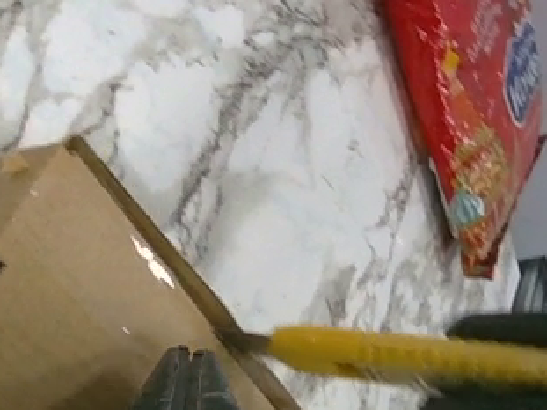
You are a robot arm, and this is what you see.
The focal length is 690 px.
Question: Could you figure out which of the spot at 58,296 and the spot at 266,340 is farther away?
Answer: the spot at 266,340

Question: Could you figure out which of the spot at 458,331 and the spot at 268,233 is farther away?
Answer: the spot at 268,233

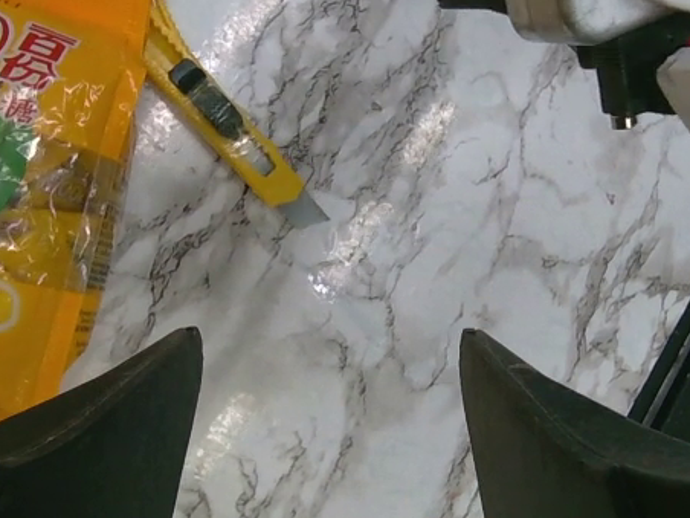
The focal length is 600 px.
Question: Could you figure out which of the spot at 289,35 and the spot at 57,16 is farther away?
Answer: the spot at 289,35

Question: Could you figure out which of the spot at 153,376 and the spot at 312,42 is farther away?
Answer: the spot at 312,42

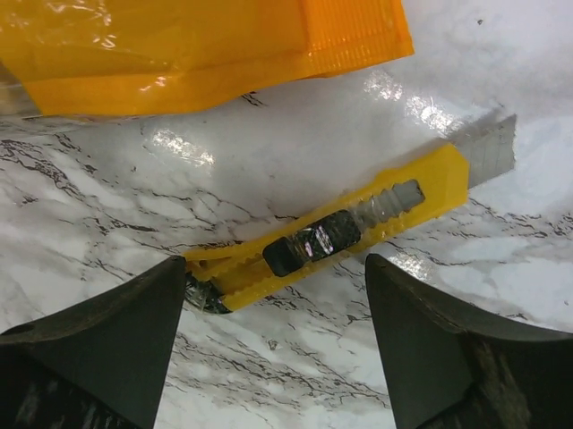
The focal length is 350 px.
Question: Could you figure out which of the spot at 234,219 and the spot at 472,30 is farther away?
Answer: the spot at 234,219

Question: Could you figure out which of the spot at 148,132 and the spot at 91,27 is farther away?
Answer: the spot at 148,132

